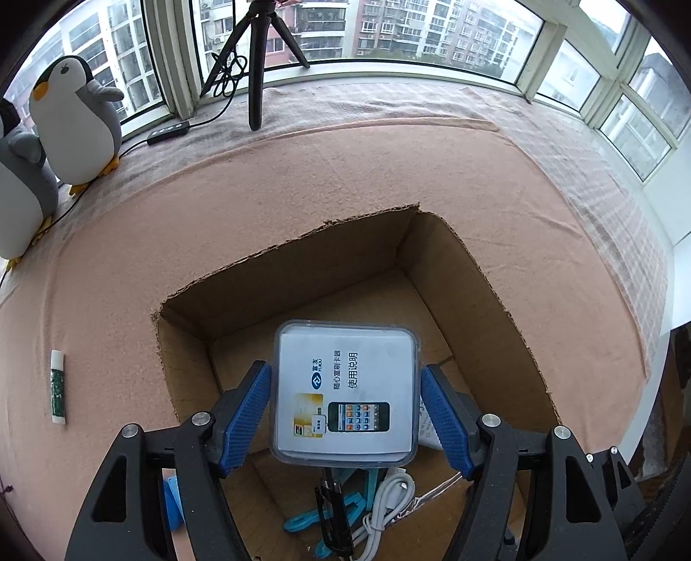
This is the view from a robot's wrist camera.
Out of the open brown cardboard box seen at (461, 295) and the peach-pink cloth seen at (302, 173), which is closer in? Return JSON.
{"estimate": "open brown cardboard box"}
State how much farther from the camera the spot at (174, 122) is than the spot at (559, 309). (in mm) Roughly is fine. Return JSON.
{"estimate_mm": 70}
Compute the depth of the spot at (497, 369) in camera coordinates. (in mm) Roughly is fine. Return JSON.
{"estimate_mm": 144}
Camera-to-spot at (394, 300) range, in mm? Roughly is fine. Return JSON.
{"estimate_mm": 189}
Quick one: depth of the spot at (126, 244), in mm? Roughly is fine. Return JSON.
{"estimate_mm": 192}
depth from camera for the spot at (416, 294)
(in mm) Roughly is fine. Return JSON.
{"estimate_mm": 192}
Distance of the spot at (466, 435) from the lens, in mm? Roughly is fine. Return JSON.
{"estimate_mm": 67}
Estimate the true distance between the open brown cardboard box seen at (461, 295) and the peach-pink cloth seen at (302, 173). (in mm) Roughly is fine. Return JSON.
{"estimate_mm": 187}
